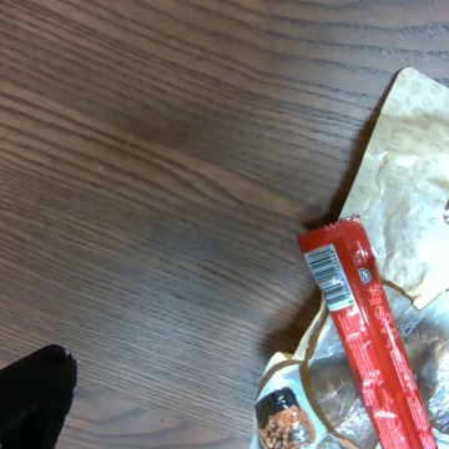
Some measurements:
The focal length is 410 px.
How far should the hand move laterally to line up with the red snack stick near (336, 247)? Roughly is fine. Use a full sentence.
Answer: Centering the tool tip on the red snack stick near (336, 247) calls for a sideways translation of 3 cm to the right.
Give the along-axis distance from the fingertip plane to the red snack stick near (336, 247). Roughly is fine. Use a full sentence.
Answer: The fingertips would draw level with the red snack stick near (336, 247) after a forward move of 10 cm.
